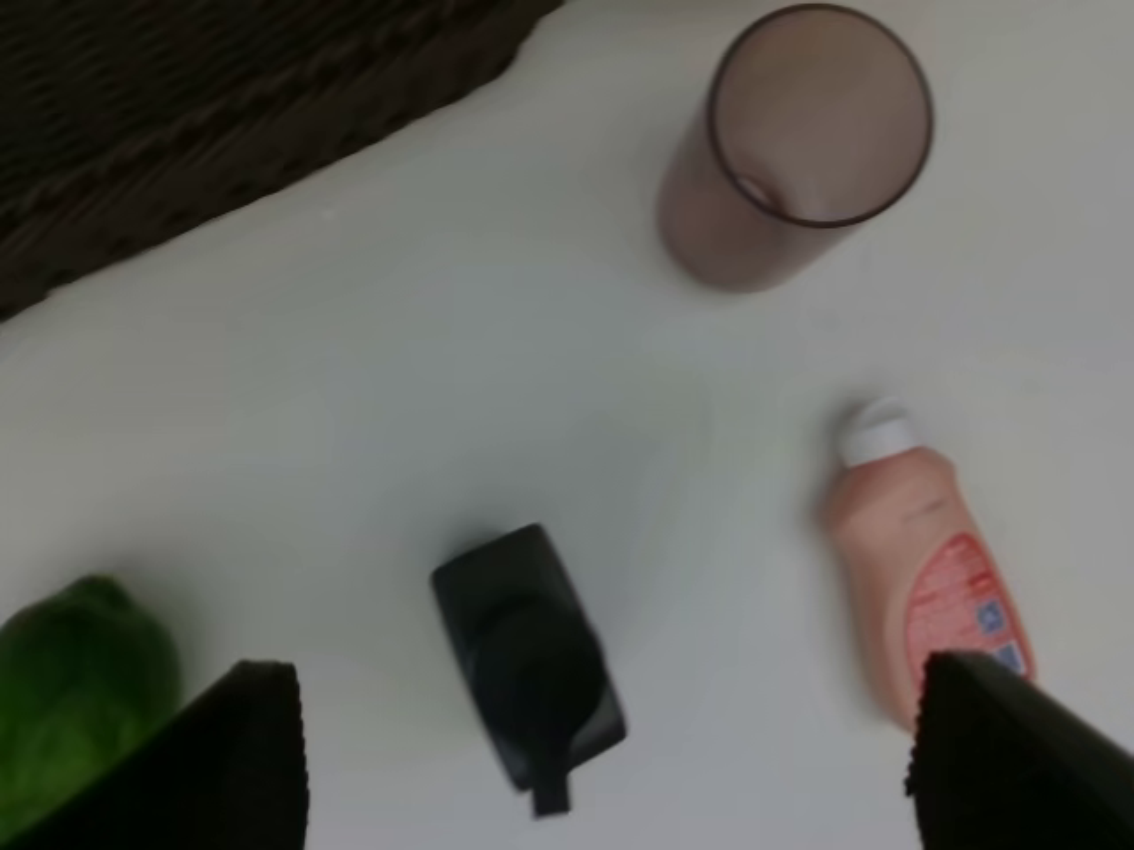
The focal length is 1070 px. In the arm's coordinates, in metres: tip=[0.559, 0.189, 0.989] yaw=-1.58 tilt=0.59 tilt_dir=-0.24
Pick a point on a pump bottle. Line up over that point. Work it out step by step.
Pump bottle: pixel (528, 664)
Where the gripper would land: (512, 657)
Offset right in the image ≈ 0.004 m
Offset up in the image ≈ -0.002 m
Image right, in the arm's axes = (cos(yaw), sin(yaw)) = (cos(-1.58), sin(-1.58)) = (-0.009, -1.000)
Image up, in the arm's axes = (-sin(yaw), cos(yaw)) = (1.000, -0.009)
Move = offset right * image right + offset up * image up = 0.004 * (-0.009, -1.000) + (-0.002) * (1.000, -0.009) = (-0.002, -0.004) m
Target = tip + move = (0.559, 0.189) + (-0.002, -0.004) = (0.557, 0.185) m
Length of the move = sqrt((-0.002)^2 + (-0.004)^2) = 0.004 m
Lined up before the move (within 0.02 m)? 0.004 < 0.02, so yes
